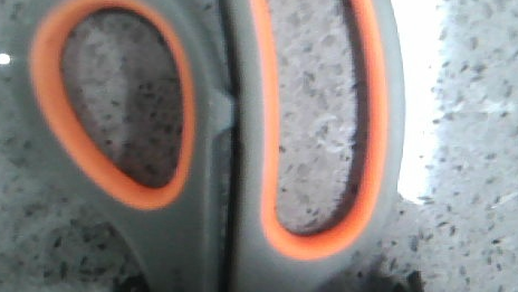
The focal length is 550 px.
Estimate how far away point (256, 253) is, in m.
0.114
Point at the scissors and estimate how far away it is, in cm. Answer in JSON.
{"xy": [227, 290], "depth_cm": 11.6}
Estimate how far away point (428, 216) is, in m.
0.123
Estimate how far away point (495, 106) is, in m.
0.120
